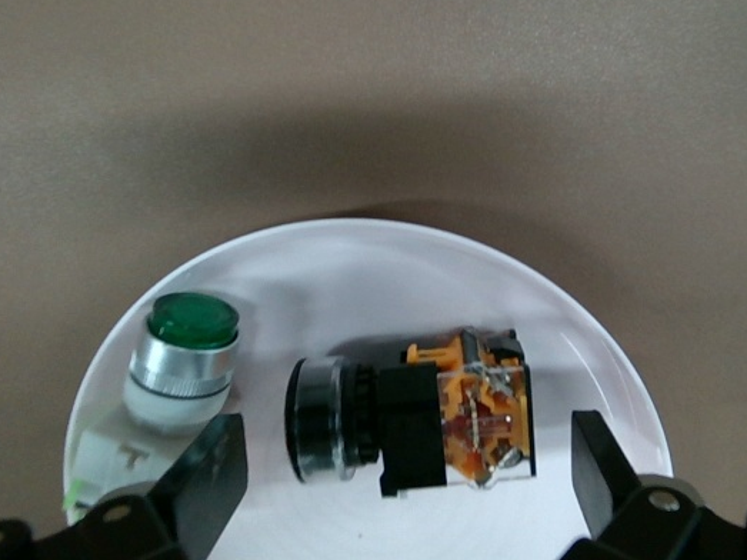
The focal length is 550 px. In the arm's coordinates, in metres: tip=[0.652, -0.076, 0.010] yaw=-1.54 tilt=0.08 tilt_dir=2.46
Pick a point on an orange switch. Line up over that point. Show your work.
Orange switch: pixel (414, 409)
Spot straight below the gripper: (408, 422)
Gap right in the image ≈ 0.003 m
Gap up in the image ≈ 0.011 m
Image right, in the arm's axes = (cos(yaw), sin(yaw)) = (cos(-1.54), sin(-1.54)) = (0.031, -1.000)
Image up, in the arm's axes = (-sin(yaw), cos(yaw)) = (1.000, 0.031)
Move = gap right × image right + gap up × image up = 0.003 × (0.031, -1.000) + 0.011 × (1.000, 0.031) = (0.011, -0.003) m
Goal = tip + move = (0.652, -0.076) + (0.011, -0.003) = (0.663, -0.079) m
Distance to move = √(0.011² + (-0.003)²) = 0.011 m
Lined up already (within 0.02 m)? 0.011 < 0.02, so yes
